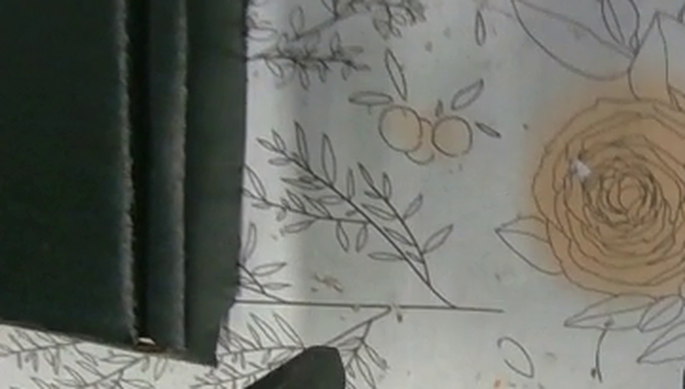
So how far away from us is point (579, 382) in this picture in millimetres? about 169 mm
In this image, is point (162, 298) over 400 mm away from the camera? Write 1 for yes and 0 for no. 0
Compute the depth of point (625, 167) in camera coordinates. Answer in millimetres. about 154 mm
I need the actual distance from point (403, 253) to point (676, 203), not the on-screen one. Answer in millimetres. about 58 mm
Looking at this photo, what's the depth of point (444, 175) in millimetres? about 167 mm
Kindly provide the distance between point (579, 382) and point (556, 329). Answer in millimetres. about 13 mm
the depth at point (676, 203) in millimetres? about 152 mm
